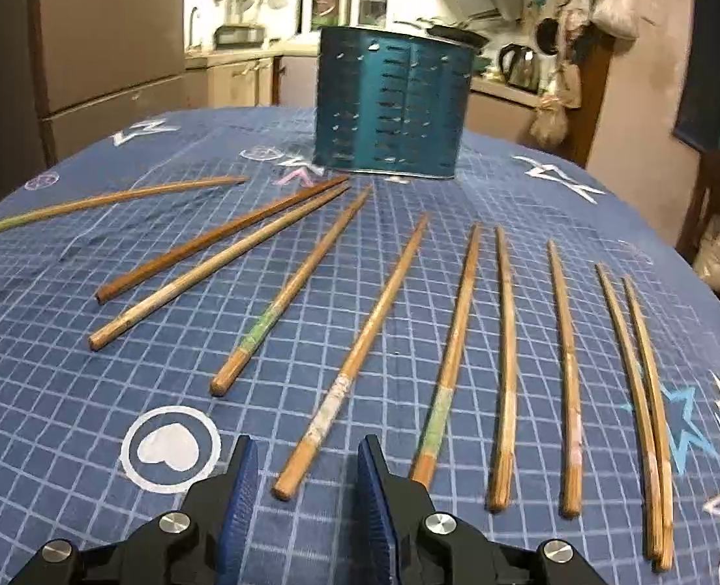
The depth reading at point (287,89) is 103.9 in.
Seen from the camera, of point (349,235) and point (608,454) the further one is point (349,235).
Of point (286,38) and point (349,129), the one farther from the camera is point (286,38).
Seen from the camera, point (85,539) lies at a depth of 3.3 in.
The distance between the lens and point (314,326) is 7.1 in.
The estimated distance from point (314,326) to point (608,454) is 5.7 in.
